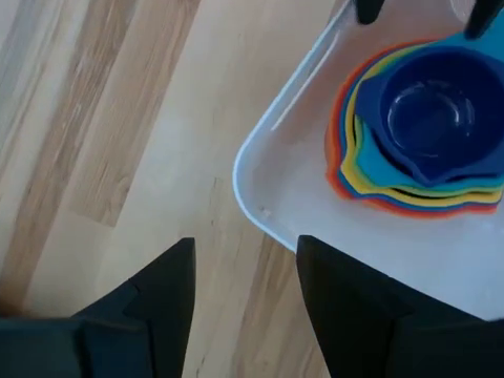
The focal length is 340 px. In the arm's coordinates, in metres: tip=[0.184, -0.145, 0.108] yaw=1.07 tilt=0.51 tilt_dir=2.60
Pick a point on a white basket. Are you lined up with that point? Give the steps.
White basket: at (468, 257)
Spot straight below the gripper: (224, 248)
Error right in the image: about 0.168 m
Error up in the image: about -0.006 m
Image right, in the arm's axes = (cos(yaw), sin(yaw)) = (cos(1.07), sin(1.07)) = (0.480, 0.877)
Image up, in the arm's axes = (-sin(yaw), cos(yaw)) = (-0.877, 0.480)
Move = error right * image right + error up * image up = 0.168 * (0.480, 0.877) + (-0.006) * (-0.877, 0.480) = (0.086, 0.144) m
New position = tip + move = (0.184, -0.145) + (0.086, 0.144) = (0.270, -0.001) m
Distance to move = sqrt(0.086^2 + 0.144^2) = 0.168 m
Lined up (within 0.02 m)? 0.168 >= 0.02, so no
